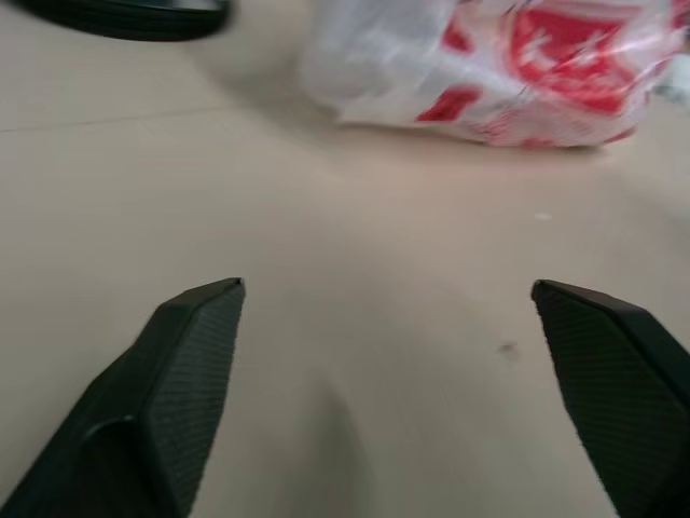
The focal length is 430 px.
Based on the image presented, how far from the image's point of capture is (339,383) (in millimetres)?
131

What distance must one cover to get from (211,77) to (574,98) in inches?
8.62

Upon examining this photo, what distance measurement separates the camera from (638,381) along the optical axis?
6.5 cm

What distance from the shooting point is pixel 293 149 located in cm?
22.3

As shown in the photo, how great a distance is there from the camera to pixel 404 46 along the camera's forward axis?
0.658 ft

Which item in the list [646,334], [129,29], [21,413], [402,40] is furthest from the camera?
[129,29]

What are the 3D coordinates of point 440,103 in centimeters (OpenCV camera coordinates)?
(5.1, -8.4, 22.9)

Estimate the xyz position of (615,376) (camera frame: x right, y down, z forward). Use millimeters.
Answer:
(45, 19, 70)

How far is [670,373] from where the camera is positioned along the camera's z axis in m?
0.062

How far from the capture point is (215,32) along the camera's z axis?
0.310 metres

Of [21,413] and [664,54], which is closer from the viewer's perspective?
[21,413]

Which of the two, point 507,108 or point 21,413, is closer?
point 21,413

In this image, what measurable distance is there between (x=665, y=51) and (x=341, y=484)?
310 millimetres

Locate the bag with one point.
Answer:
[518, 53]

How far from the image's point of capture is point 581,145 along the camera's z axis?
0.997ft

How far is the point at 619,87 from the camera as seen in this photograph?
0.848ft

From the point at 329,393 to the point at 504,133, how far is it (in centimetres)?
21.4

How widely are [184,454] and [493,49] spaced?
23.6 centimetres
